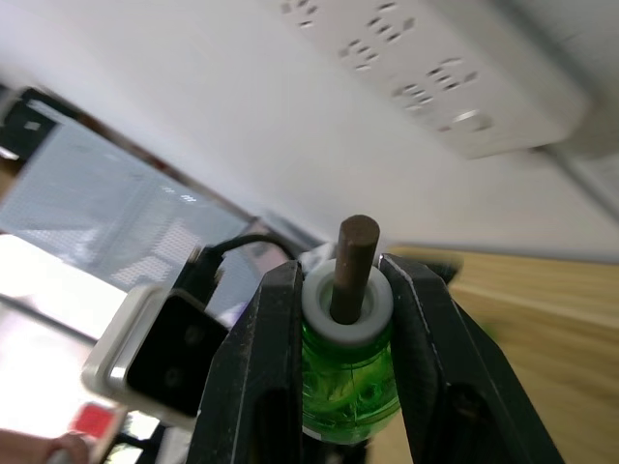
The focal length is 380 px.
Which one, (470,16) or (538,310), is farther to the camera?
(538,310)

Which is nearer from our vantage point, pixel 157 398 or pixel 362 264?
pixel 362 264

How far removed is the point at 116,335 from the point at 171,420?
38 mm

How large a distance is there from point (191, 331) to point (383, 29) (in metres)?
0.17

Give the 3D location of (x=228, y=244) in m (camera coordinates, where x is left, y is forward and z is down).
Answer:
(0.047, 0.220, 0.009)

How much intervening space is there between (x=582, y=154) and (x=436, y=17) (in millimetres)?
142

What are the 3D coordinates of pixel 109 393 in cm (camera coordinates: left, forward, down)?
(7.0, 13.1, 5.8)

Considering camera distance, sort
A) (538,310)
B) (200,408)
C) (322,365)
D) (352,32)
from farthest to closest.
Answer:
1. (538,310)
2. (352,32)
3. (322,365)
4. (200,408)

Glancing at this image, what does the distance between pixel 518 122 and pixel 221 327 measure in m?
0.18

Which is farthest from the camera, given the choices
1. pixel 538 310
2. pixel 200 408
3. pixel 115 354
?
pixel 538 310

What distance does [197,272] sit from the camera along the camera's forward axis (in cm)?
18.6

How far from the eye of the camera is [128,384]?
13.0 cm

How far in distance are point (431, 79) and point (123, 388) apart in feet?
0.65

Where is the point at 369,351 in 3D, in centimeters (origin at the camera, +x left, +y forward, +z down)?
(-1.3, 8.3, 2.7)

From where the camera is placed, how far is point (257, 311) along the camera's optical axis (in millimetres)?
74

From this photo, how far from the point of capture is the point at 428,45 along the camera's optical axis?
178 millimetres

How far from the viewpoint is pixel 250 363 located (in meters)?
0.06

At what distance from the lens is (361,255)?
72mm

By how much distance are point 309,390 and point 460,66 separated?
0.536ft

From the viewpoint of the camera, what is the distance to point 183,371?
147 mm

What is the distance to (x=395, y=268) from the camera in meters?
0.09

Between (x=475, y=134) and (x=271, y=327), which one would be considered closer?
(x=271, y=327)

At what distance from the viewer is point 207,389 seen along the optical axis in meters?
0.06
